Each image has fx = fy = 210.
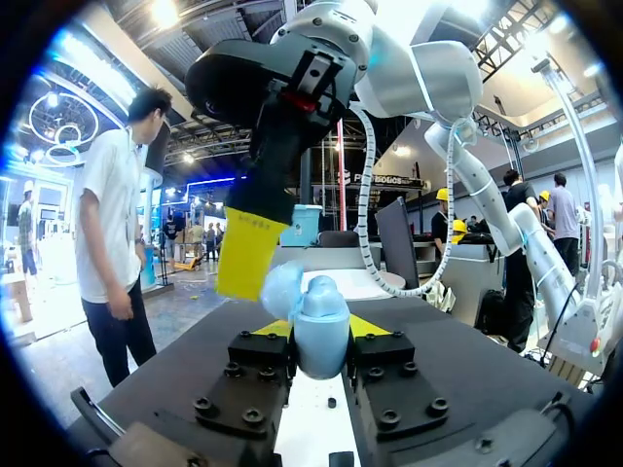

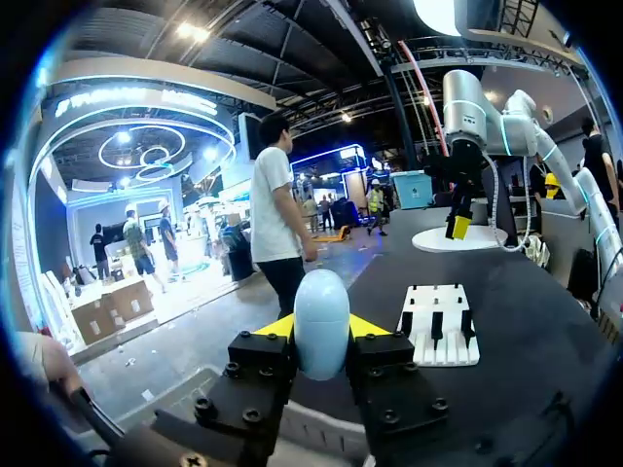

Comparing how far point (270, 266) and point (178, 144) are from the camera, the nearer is point (270, 266).
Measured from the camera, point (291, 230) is one hundred eleven centimetres away.
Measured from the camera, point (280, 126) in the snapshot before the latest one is nine centimetres away.
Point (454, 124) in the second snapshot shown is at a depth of twenty-eight centimetres.
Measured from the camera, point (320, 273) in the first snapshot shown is one hundred twenty-six centimetres away.
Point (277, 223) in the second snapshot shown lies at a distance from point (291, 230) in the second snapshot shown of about eight centimetres.
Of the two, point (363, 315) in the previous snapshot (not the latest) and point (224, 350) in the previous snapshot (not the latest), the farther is point (363, 315) in the previous snapshot (not the latest).
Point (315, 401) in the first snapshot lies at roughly twenty centimetres from the camera.
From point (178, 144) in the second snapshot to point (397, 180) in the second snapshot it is four hundred ninety-eight centimetres.
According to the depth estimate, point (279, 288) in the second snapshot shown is one hundred eleven centimetres from the camera.
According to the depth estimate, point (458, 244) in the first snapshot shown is one hundred eighty-two centimetres from the camera.
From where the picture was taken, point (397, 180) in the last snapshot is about one hundred sixty-two centimetres away.
